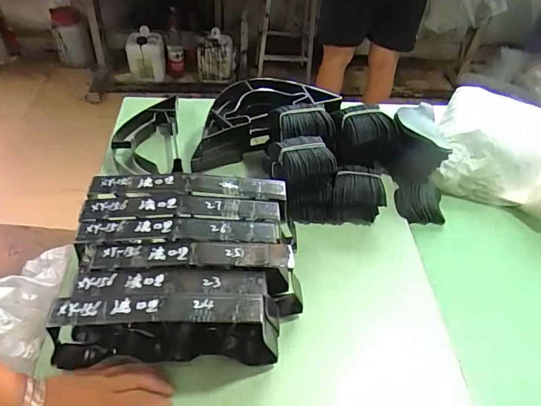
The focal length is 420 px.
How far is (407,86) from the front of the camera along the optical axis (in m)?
2.329

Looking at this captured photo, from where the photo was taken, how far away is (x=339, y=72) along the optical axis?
1711mm

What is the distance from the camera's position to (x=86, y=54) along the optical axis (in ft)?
6.067

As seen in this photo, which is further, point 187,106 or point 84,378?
point 187,106

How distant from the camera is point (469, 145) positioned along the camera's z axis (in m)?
0.755

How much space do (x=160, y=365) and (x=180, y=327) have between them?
0.158 ft

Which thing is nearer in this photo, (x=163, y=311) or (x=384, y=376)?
(x=163, y=311)

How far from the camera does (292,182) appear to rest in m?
0.619

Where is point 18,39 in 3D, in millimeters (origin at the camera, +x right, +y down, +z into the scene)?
(-1102, -715, 1770)

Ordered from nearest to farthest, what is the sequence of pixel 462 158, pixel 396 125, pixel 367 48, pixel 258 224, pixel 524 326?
pixel 258 224 → pixel 524 326 → pixel 396 125 → pixel 462 158 → pixel 367 48

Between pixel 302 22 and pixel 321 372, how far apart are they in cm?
247.5

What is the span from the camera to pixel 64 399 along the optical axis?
42.4 centimetres

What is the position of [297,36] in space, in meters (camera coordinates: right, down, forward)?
(0.130, -0.807, 1.971)

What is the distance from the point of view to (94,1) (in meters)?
1.770

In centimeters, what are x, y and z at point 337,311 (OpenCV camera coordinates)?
(9.1, 14.7, 57.2)

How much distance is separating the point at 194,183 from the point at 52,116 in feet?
5.230

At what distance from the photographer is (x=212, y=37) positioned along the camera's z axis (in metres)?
1.849

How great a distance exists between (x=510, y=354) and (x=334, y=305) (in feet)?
0.777

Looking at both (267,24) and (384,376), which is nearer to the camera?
(384,376)

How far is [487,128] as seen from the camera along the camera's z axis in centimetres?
79.7

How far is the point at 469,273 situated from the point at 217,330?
15.22 inches

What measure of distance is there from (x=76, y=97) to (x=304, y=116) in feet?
4.957

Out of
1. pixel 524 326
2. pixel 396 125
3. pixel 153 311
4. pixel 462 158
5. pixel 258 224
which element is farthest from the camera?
pixel 462 158
